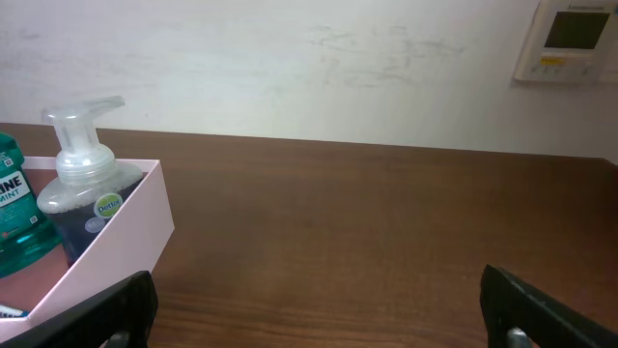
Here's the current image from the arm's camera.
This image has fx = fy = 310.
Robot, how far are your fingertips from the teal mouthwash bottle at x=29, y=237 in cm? Around 35.5 cm to the teal mouthwash bottle at x=29, y=237.
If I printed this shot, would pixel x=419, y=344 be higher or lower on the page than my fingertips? Pixel x=419, y=344 is lower in the shot.
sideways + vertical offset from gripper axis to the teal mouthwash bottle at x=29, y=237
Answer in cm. To center the teal mouthwash bottle at x=29, y=237 on the tool axis, the gripper moves 28.0 cm left and 11.7 cm down.
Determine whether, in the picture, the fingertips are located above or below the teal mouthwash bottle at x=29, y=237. In the picture, the fingertips are below the teal mouthwash bottle at x=29, y=237.
